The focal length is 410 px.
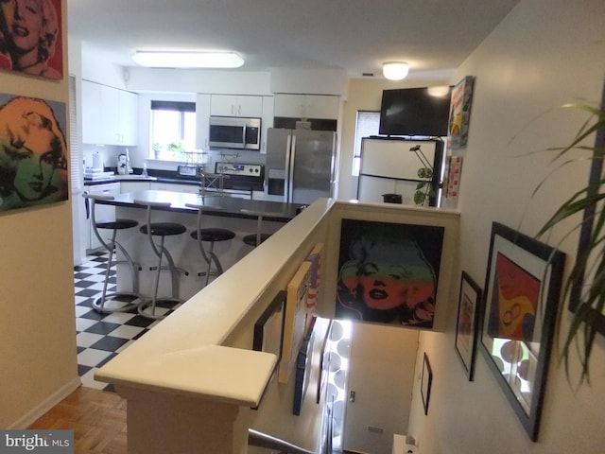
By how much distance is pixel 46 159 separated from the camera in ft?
6.53

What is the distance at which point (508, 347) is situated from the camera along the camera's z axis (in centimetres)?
184

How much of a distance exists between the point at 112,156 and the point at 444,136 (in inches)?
191

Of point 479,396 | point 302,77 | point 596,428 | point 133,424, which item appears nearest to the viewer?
point 133,424

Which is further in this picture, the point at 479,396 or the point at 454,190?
the point at 454,190

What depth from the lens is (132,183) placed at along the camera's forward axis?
5785 mm

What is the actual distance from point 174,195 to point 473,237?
2852mm

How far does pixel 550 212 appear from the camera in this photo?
5.00 ft

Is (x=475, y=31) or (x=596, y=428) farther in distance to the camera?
(x=475, y=31)

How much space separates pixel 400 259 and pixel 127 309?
95.1 inches

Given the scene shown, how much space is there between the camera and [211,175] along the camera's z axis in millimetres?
5723

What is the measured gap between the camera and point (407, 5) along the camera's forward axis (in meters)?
2.62

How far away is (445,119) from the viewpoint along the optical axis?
3670 mm

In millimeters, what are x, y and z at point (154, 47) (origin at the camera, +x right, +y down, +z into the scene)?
(-1543, -1868, 4262)

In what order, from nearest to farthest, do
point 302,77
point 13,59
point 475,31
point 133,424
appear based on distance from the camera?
point 133,424 → point 13,59 → point 475,31 → point 302,77

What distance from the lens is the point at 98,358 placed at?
278 cm

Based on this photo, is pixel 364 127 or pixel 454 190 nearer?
pixel 454 190

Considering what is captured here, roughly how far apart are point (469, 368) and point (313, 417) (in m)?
1.36

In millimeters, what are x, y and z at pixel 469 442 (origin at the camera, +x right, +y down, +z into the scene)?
(945, 1218, 2314)

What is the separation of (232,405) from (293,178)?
447 centimetres

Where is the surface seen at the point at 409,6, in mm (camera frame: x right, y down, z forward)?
(693, -1425, 2639)

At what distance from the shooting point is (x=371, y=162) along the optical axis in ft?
15.4

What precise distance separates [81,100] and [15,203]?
332 cm
